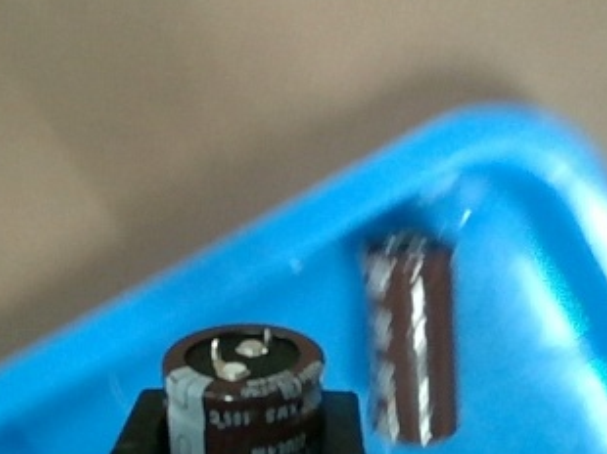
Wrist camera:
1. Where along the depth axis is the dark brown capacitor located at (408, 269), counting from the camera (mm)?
220mm
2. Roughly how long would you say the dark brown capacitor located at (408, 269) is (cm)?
6cm
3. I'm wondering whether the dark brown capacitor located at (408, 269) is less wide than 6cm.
Yes
